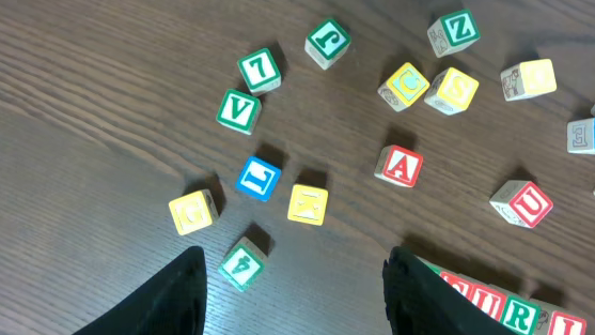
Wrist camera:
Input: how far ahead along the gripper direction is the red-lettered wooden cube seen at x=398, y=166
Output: 19.0 centimetres
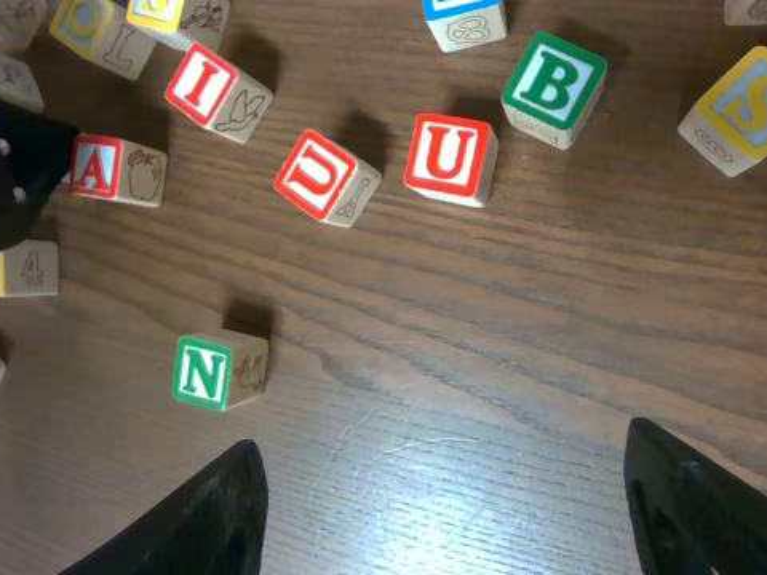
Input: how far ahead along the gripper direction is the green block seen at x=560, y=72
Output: 13.7 centimetres
